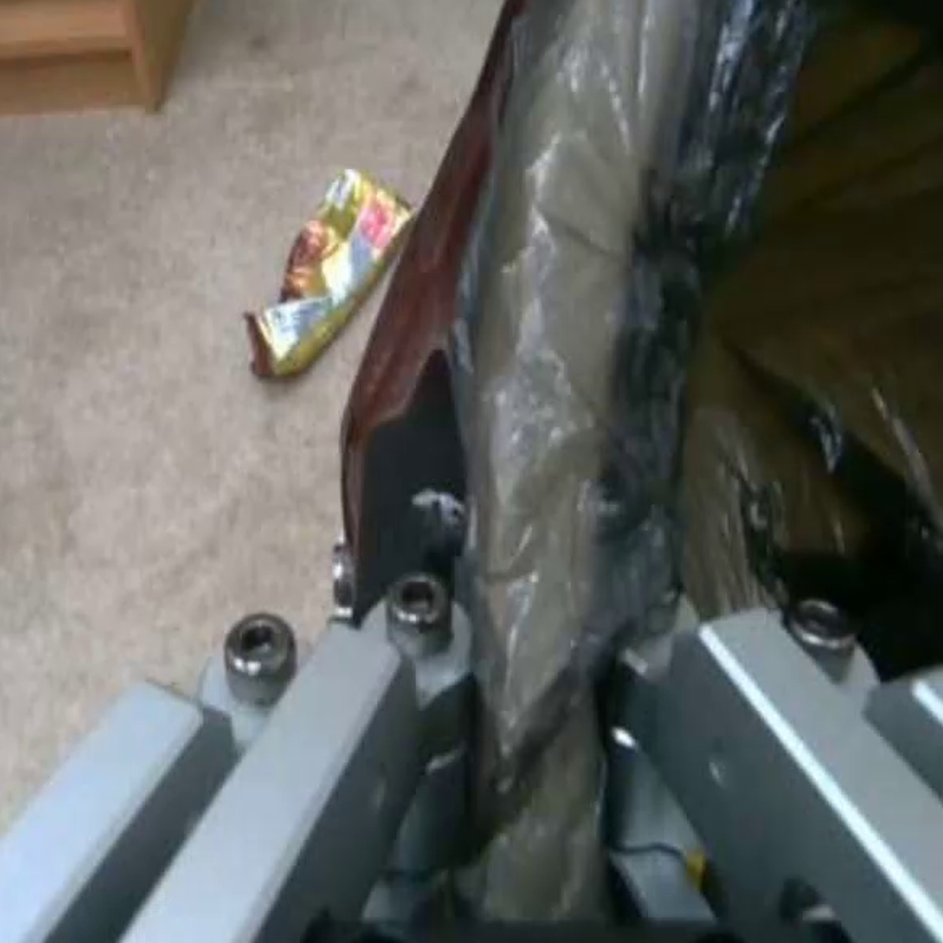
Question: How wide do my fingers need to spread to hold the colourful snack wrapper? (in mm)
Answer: 65 mm

